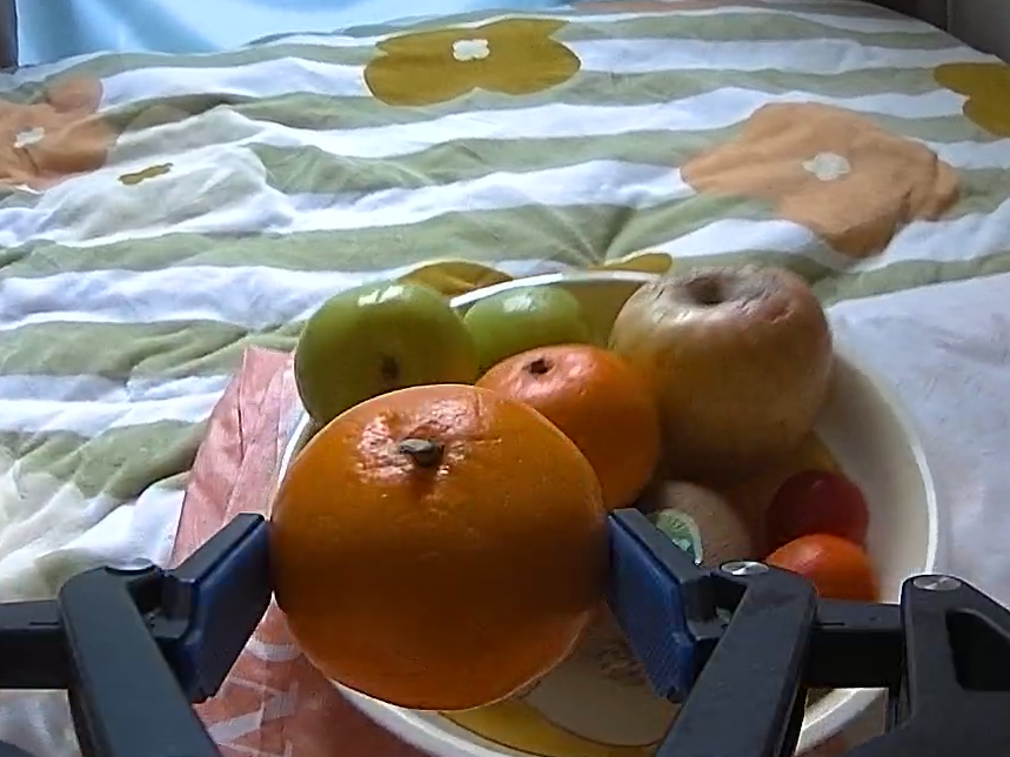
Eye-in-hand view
Before I pick it up, is the large orange wider than 30 millimeters?
(A) No (B) Yes
(B) Yes
Report the point-to-point distance between the bowl at (x=909, y=467) and the large orange at (x=437, y=550).
(A) 180 millimeters (B) 340 millimeters
(A) 180 millimeters
Order the large orange and the bowl by distance to the camera: which is closest?
(A) the bowl (B) the large orange
(B) the large orange
